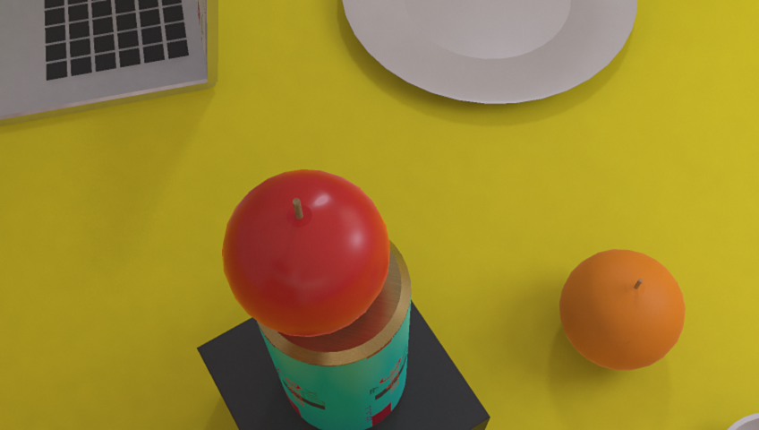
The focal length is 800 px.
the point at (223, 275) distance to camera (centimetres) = 55
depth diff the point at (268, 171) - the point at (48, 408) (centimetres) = 8
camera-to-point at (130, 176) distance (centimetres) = 59
